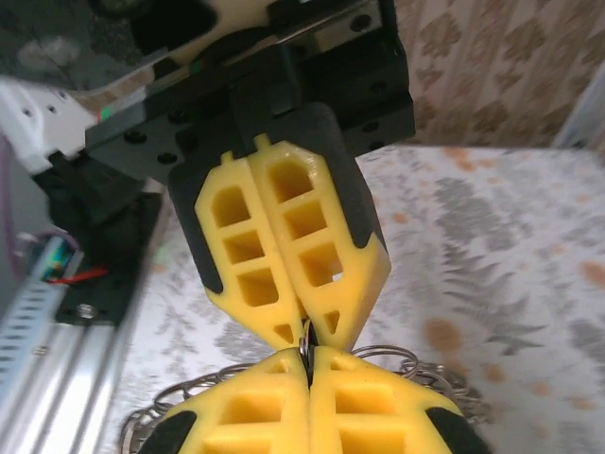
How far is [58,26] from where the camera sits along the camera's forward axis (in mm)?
68

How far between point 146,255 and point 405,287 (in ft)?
1.012

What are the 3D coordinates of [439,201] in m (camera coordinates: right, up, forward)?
(0.196, 0.036, 0.540)

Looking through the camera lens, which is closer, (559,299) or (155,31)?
(155,31)

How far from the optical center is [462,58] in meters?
0.615

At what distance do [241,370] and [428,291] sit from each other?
0.225 metres

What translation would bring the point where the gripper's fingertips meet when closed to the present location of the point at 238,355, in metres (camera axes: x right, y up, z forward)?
(-0.067, -0.090, 0.268)

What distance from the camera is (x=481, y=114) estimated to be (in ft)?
2.273

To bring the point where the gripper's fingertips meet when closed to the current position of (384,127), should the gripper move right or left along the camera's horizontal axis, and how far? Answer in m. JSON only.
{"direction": "right", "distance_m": 0.028}

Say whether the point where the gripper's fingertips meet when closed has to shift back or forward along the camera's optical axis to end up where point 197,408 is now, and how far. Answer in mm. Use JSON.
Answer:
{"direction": "back", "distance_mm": 28}

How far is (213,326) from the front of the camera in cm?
38.2

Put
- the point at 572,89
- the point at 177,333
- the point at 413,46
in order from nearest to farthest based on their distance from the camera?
the point at 177,333 < the point at 413,46 < the point at 572,89

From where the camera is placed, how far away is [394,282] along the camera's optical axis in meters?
0.433

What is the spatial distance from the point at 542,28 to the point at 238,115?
27.23 inches

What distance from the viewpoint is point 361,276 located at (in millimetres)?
96

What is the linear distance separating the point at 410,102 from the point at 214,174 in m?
0.075

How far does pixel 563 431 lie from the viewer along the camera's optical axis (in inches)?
12.87

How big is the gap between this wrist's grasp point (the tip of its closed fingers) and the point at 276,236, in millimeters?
35

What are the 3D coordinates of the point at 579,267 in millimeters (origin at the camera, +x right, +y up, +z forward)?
(349, -51, 464)

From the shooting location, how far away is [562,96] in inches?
26.49

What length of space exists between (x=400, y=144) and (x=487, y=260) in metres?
0.265

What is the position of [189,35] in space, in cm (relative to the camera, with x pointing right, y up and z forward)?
(-2.7, 4.5, 8.6)

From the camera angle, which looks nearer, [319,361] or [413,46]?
[319,361]

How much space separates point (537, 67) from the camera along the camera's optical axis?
63.3 cm

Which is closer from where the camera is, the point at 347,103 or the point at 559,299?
the point at 347,103

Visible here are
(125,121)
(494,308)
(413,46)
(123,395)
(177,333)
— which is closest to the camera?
(125,121)

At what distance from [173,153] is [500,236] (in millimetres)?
484
